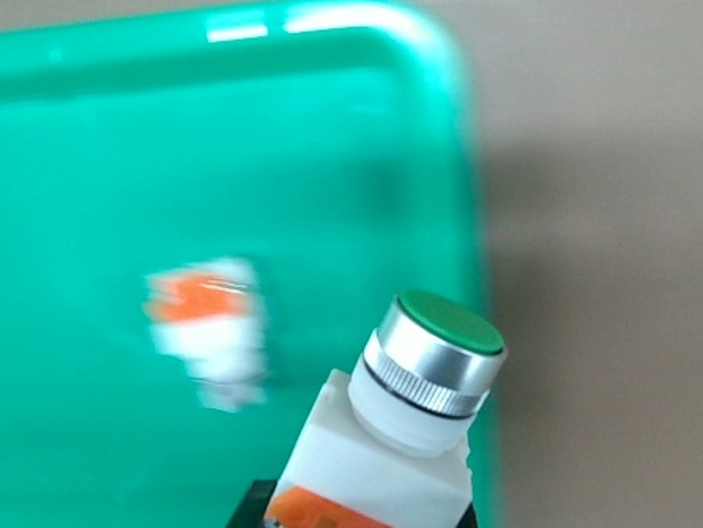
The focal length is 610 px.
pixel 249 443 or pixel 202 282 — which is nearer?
pixel 202 282

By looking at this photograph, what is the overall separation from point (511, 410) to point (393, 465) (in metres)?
0.17

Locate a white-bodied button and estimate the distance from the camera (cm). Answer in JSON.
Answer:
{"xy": [397, 451], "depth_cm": 12.8}

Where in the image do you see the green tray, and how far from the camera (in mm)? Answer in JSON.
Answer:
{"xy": [43, 213], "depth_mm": 278}

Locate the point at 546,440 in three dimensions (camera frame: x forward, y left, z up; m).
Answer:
(0.281, -0.092, -0.084)

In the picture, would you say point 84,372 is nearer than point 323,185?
No

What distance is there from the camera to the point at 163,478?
0.31m

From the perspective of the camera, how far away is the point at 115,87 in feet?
0.83

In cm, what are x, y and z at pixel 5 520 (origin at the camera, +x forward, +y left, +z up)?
(32.9, 18.2, -13.6)

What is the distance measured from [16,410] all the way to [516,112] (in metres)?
0.27

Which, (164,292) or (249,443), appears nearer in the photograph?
(164,292)

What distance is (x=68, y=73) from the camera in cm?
24.0

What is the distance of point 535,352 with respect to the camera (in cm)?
27.0

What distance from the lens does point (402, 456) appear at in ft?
0.42

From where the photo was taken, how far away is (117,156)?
266mm

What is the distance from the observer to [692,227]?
24.6 centimetres

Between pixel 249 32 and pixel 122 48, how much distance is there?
49 mm

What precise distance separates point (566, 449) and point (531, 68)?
174mm

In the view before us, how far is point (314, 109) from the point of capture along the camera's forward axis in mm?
251
